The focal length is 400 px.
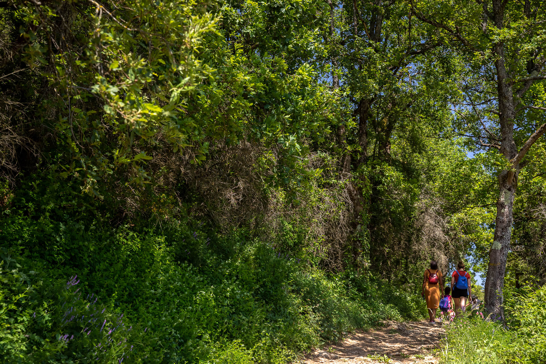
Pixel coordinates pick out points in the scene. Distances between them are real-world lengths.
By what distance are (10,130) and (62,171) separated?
0.80 meters

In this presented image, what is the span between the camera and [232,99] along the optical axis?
5879 mm

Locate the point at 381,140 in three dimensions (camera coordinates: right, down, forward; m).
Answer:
(4.13, -1.59, 15.11)

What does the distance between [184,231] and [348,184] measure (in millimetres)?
7341

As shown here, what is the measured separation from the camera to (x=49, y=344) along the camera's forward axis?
11.4 feet

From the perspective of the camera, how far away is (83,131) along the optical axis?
4766 millimetres

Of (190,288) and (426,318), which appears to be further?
(426,318)

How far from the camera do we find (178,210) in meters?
7.57

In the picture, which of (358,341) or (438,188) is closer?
(358,341)

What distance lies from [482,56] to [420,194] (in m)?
7.08

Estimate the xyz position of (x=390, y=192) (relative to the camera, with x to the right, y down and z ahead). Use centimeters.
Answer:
(433, 40, 1470)

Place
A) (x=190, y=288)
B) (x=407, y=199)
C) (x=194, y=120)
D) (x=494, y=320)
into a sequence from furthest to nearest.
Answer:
1. (x=407, y=199)
2. (x=494, y=320)
3. (x=190, y=288)
4. (x=194, y=120)

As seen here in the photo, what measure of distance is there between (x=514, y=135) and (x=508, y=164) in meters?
5.76

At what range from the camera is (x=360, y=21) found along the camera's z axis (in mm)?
14469

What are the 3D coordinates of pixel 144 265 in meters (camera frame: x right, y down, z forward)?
(-1.83, 1.18, 5.65)

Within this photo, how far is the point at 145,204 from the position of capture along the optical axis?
6.66m

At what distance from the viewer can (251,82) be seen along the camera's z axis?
6012mm

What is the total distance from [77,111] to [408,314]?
13.2 metres

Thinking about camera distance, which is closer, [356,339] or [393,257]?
[356,339]

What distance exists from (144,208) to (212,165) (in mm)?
2223

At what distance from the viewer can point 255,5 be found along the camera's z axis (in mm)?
7477

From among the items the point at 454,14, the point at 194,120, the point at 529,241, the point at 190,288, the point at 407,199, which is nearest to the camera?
the point at 194,120

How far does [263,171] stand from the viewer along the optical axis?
29.5 feet
